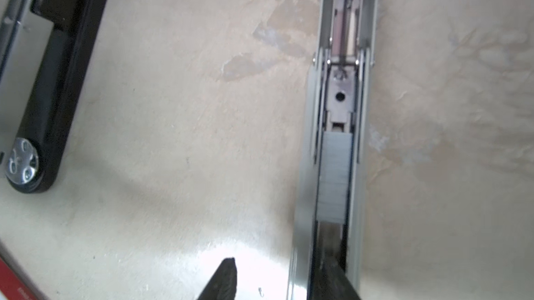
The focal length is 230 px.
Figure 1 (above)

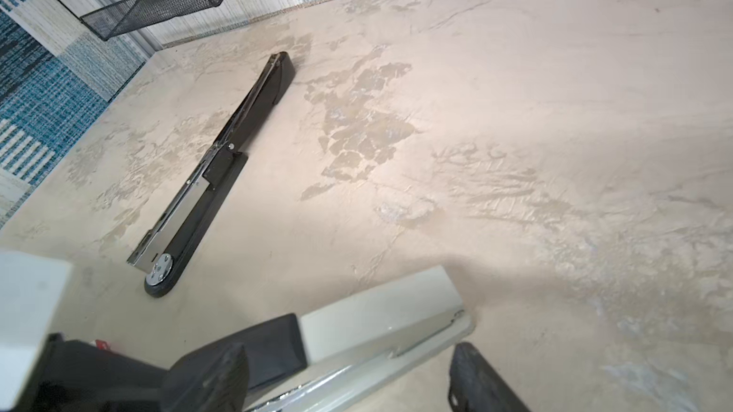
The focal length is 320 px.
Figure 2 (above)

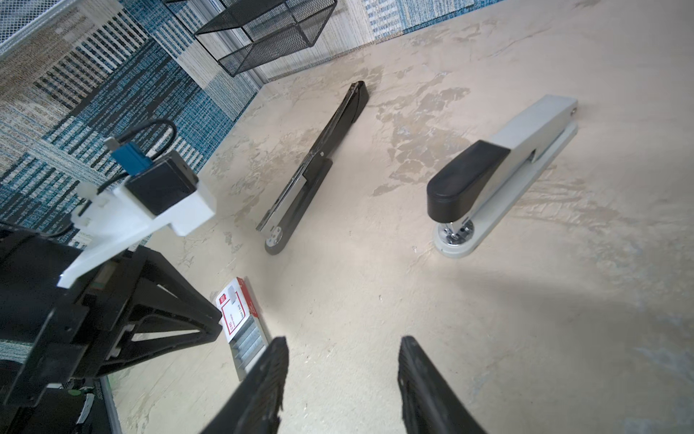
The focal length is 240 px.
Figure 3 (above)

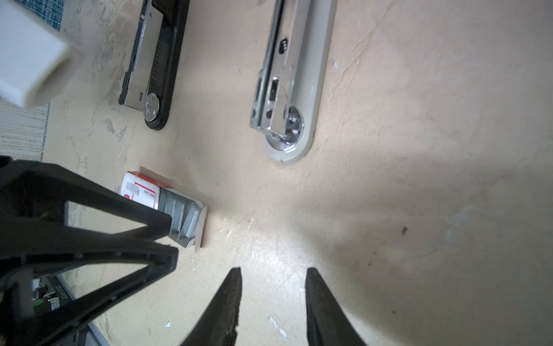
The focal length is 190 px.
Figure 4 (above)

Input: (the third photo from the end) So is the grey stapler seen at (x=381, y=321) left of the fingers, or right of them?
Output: right
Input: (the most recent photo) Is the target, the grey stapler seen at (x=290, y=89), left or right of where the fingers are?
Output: right
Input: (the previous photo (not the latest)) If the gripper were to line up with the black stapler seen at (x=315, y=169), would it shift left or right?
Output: left
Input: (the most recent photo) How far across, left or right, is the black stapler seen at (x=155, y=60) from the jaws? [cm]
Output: 11.8 centimetres to the left
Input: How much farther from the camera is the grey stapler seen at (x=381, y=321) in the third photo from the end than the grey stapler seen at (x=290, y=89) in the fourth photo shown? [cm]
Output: 4.0 centimetres
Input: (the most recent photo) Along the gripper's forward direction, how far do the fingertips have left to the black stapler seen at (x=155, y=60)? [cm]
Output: roughly 16.7 centimetres
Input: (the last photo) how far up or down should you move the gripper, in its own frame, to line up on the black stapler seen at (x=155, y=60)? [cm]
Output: 9.3 centimetres up
